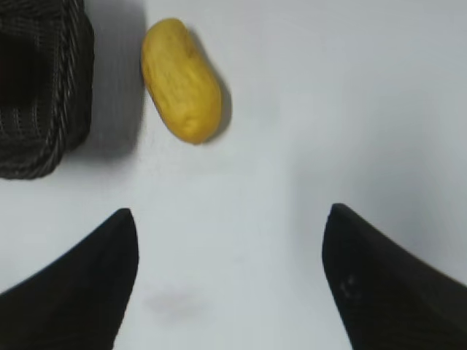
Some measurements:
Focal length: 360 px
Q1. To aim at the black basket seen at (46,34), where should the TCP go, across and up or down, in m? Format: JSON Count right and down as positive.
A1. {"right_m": -0.204, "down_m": -0.035}

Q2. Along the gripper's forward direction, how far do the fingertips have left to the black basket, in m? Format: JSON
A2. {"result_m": 0.340}

